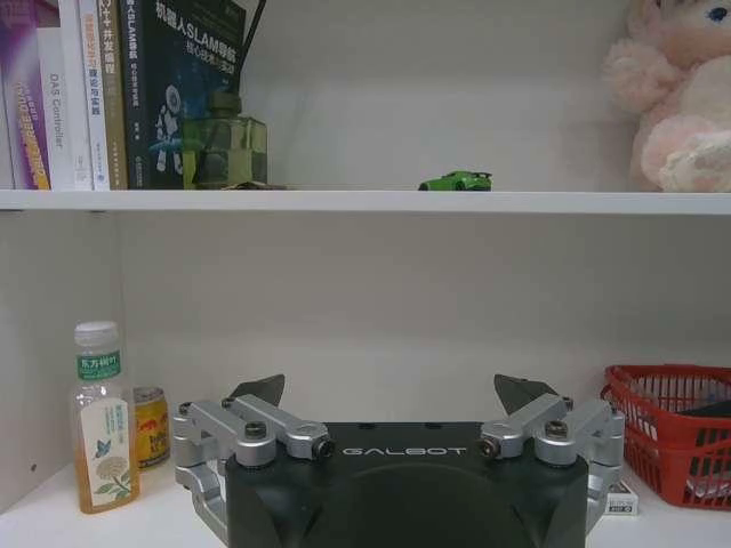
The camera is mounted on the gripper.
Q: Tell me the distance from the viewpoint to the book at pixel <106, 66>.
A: 46.0 centimeters.
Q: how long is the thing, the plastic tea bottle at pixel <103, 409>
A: 20.7 centimeters.
